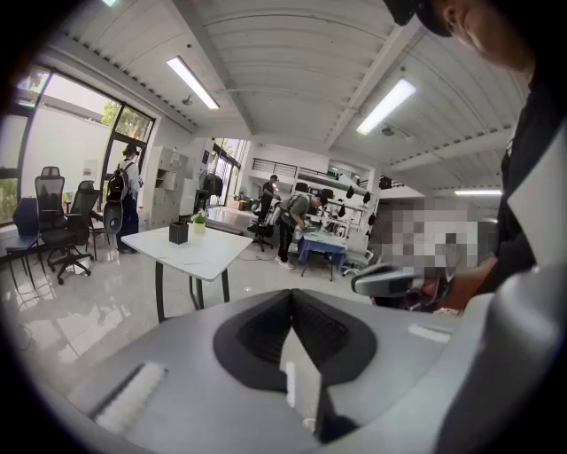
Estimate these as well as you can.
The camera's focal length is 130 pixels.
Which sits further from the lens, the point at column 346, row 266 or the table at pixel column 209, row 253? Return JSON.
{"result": "point at column 346, row 266"}

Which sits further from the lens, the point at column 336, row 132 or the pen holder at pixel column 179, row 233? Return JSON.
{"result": "point at column 336, row 132"}

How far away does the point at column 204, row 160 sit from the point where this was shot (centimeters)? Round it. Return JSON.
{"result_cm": 406}

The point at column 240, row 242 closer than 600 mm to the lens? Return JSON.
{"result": false}

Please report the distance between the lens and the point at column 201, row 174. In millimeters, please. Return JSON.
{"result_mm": 4084}

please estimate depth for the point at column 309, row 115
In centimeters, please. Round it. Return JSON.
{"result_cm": 212}

